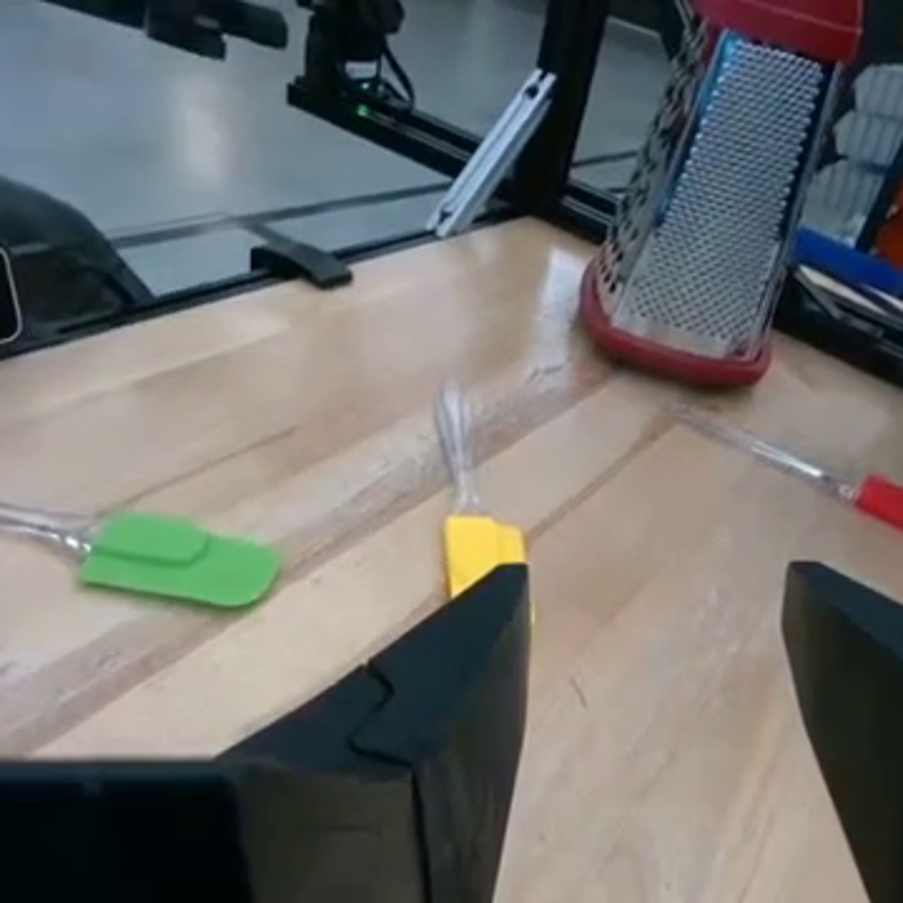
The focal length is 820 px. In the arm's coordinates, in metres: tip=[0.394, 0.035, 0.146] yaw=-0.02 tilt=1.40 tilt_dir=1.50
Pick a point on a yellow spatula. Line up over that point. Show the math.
Yellow spatula: at (485, 543)
Where the gripper would land: below the picture
Error right in the picture ≈ -0.013 m
Error up in the picture ≈ 0.176 m
Picture right, in the arm's axes = (cos(yaw), sin(yaw)) = (cos(-0.02), sin(-0.02)) = (1.000, -0.020)
Picture up, in the arm's axes = (-sin(yaw), cos(yaw)) = (0.020, 1.000)
Move = error right × picture right + error up × picture up = -0.013 × (1.000, -0.020) + 0.176 × (0.020, 1.000) = (-0.009, 0.176) m
Target = tip + move = (0.394, 0.035) + (-0.009, 0.176) = (0.385, 0.211) m
Length of the move = √((-0.009)² + 0.176²) = 0.176 m
Lined up already (within 0.02 m)? 0.176 ≥ 0.02, so no
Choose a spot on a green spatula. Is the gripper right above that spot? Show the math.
Green spatula: at (146, 553)
Where the gripper would land: below the picture
Error right in the picture ≈ -0.126 m
Error up in the picture ≈ 0.136 m
Picture right, in the arm's axes = (cos(yaw), sin(yaw)) = (cos(-0.02), sin(-0.02)) = (1.000, -0.020)
Picture up, in the arm's axes = (-sin(yaw), cos(yaw)) = (0.020, 1.000)
Move = error right × picture right + error up × picture up = -0.126 × (1.000, -0.020) + 0.136 × (0.020, 1.000) = (-0.123, 0.139) m
Target = tip + move = (0.394, 0.035) + (-0.123, 0.139) = (0.271, 0.174) m
Length of the move = √((-0.123)² + 0.139²) = 0.186 m
Lined up (within 0.02 m)? 0.186 ≥ 0.02, so no
